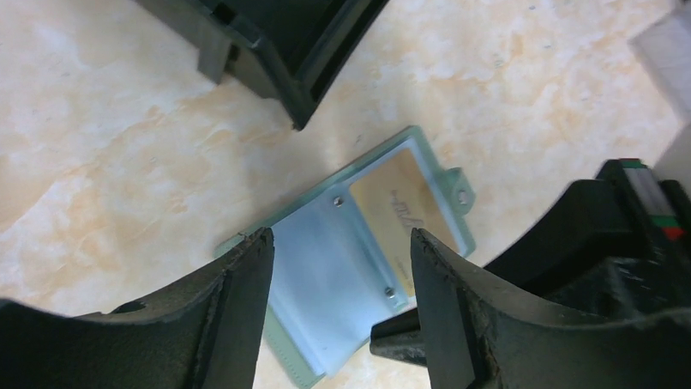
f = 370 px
* **remaining stroke from the jaw tips to the gold card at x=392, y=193:** 7.7 centimeters.
* **sideways offset of the gold card from fingertips:** 3.4 centimeters right.
